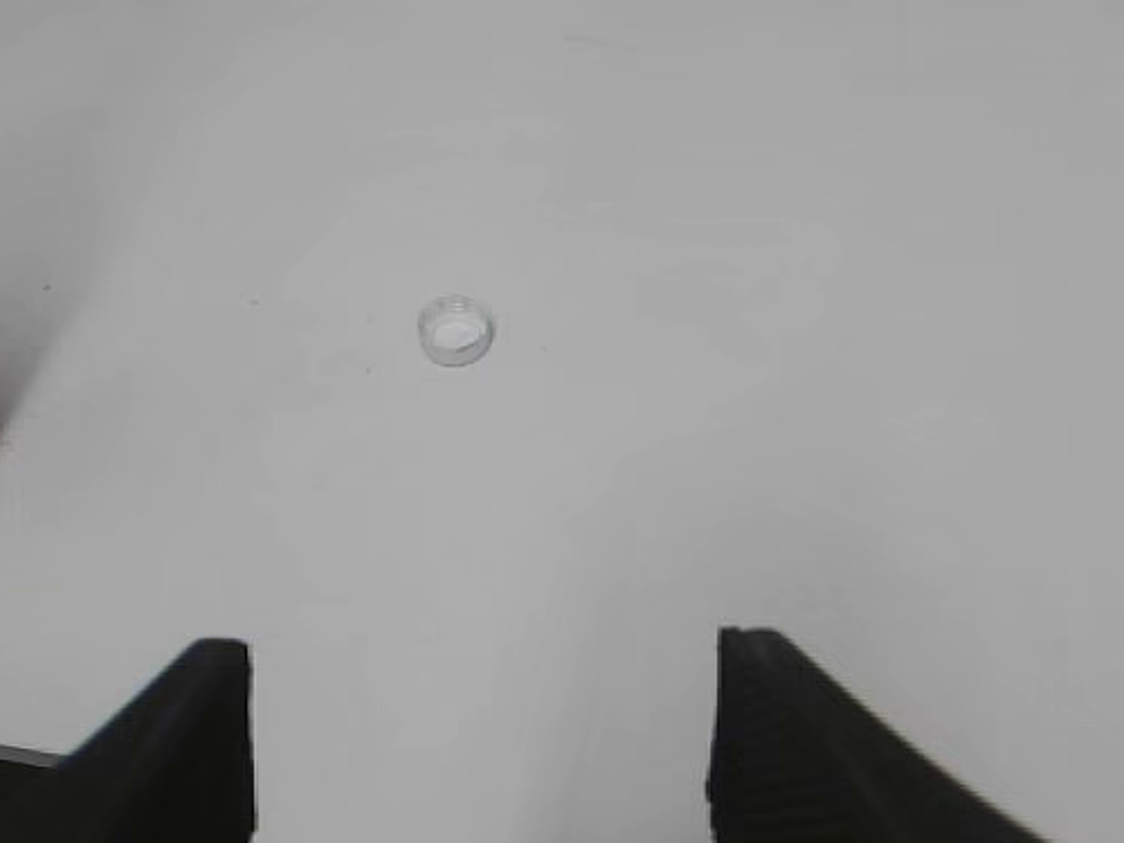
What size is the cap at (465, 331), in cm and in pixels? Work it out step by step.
Physical size ≈ 3.2 cm
Endpoints: (419, 331), (493, 331)
Size in the image = 493 - 419 = 74 px
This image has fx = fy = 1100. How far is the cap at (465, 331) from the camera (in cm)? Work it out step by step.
Depth = focal length · physical size / size in the image = 1100 · 3.2 / 74 = 47.6 cm
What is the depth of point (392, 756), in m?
0.366
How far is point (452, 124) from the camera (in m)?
0.550
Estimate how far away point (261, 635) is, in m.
0.393
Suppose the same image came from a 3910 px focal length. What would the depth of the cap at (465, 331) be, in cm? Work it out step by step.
Depth = focal length · physical size / size in the image = 3910 · 3.2 / 74 = 169.1 cm
